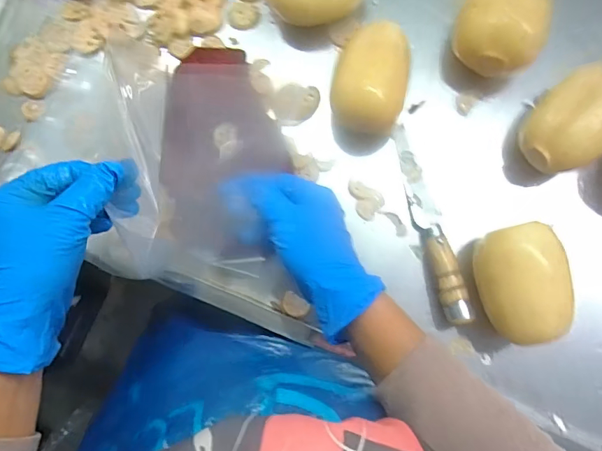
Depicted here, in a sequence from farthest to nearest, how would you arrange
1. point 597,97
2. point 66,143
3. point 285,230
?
point 66,143, point 597,97, point 285,230

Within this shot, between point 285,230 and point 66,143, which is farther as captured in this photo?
point 66,143

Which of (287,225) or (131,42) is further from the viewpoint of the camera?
(131,42)

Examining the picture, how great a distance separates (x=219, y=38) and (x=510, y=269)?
0.38 meters

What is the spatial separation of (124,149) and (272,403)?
319 millimetres

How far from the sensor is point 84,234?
295 mm

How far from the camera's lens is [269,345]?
0.39 metres

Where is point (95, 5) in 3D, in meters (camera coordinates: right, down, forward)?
(-0.225, -0.240, 0.502)

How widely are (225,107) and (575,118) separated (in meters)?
0.31

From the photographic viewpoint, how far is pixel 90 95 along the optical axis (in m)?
0.49

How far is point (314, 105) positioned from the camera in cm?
47.9

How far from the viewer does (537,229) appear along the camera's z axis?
38.3 centimetres

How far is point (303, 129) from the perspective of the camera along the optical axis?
482mm

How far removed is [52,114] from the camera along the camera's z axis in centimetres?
49.0

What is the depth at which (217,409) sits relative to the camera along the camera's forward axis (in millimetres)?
326

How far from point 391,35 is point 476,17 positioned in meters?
0.08

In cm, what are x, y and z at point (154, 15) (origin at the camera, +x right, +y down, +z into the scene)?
(-16.0, -22.8, 49.9)

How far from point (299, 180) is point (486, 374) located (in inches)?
10.29

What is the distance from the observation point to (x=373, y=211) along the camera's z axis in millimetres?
459

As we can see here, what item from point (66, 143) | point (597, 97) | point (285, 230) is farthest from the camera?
point (66, 143)

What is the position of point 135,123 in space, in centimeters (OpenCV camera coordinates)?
(-17.7, -11.0, 48.8)

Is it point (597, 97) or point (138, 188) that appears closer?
point (138, 188)

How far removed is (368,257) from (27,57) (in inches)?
16.67
